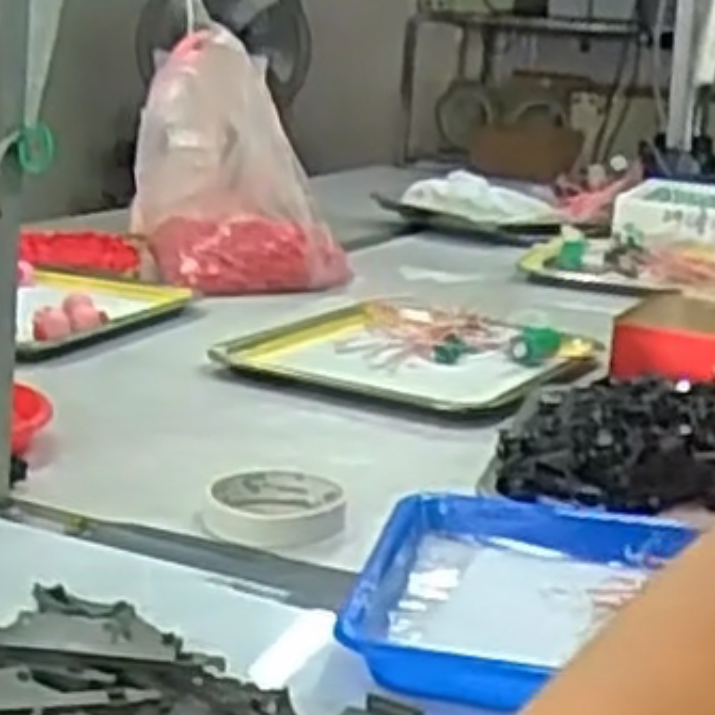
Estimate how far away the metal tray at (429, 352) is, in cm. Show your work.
Edges: (209, 357), (600, 350)
Physical size ≈ 34.9 cm
Apparent size = √((600 - 209)² + (357 - 350)²) = 391 px
Focal length ≈ 1450 px
Distance = focal length × physical size / apparent size = 1450 × 34.9 / 391 = 129.4 cm
